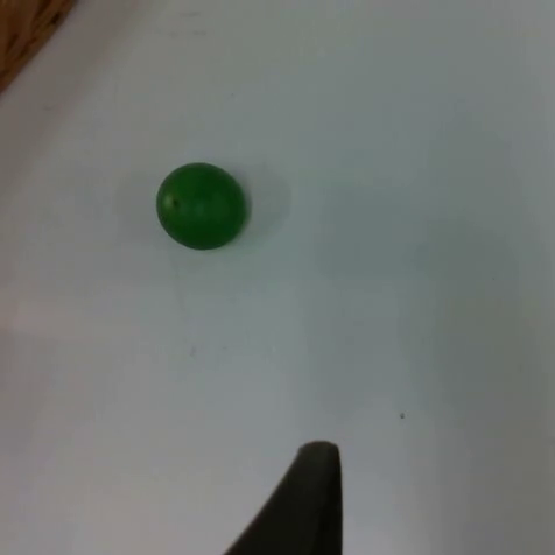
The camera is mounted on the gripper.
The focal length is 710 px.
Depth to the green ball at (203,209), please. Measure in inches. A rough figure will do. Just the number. 14
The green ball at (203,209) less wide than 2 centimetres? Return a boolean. false
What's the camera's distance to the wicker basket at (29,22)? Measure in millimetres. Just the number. 398
